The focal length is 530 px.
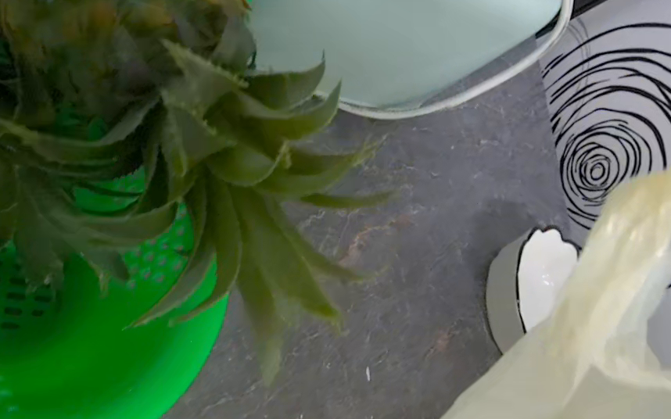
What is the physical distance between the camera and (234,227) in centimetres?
17.4

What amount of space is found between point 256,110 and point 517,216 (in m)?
0.440

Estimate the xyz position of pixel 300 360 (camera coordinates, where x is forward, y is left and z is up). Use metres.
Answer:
(0.351, 0.022, -0.094)

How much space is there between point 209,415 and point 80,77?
7.86 inches

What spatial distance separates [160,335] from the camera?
0.692ft

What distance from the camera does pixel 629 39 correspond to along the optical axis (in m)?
0.635

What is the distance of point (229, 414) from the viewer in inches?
12.33

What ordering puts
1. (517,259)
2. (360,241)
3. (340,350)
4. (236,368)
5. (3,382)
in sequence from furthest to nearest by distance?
1. (517,259)
2. (360,241)
3. (340,350)
4. (236,368)
5. (3,382)

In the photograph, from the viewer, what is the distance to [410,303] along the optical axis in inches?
16.68

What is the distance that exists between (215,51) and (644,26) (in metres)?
0.635

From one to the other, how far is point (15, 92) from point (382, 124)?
29.5 centimetres

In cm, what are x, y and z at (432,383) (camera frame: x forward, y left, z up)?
(41.9, -7.9, -13.0)

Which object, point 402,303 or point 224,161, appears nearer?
point 224,161

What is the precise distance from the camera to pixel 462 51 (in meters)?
0.355

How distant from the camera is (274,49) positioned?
33.2cm

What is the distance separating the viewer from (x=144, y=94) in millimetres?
168

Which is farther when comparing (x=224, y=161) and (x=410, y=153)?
(x=410, y=153)

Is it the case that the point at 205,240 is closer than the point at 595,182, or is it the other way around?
the point at 205,240

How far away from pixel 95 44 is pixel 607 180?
2.066 ft

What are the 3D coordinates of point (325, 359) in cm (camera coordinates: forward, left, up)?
(36.3, 0.6, -9.6)

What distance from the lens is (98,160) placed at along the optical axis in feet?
0.541

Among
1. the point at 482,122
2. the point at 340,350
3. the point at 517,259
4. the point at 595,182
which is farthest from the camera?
the point at 595,182

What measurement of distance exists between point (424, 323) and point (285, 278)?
0.282 meters
